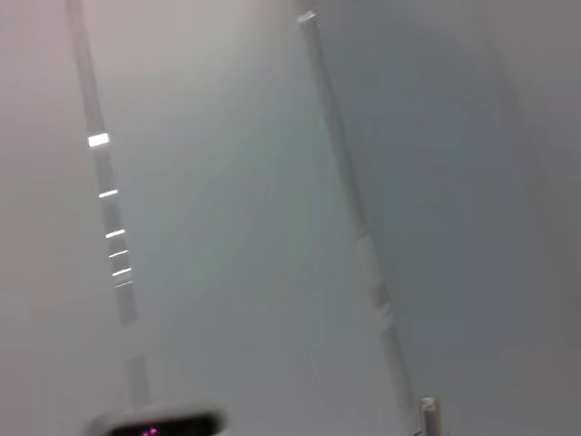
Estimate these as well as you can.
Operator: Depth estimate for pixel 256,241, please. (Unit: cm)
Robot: 91.2 cm
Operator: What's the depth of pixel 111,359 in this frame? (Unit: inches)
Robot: 31.8 in
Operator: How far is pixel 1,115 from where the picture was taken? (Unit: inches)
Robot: 32.8 in
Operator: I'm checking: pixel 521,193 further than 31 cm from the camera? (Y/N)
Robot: Y
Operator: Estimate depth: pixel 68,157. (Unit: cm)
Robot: 84.9 cm
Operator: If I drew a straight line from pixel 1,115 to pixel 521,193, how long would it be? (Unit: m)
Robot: 0.737 m
